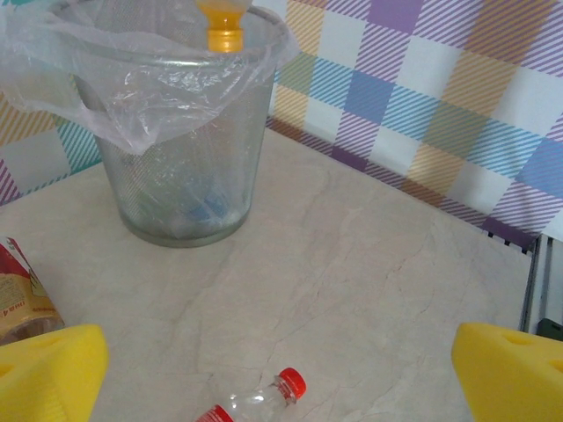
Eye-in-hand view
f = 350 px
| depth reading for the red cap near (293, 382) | 0.338 metres. |
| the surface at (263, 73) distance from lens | 0.351 metres. |
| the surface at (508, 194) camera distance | 0.631 metres. |
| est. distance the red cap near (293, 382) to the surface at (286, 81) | 0.651 metres. |
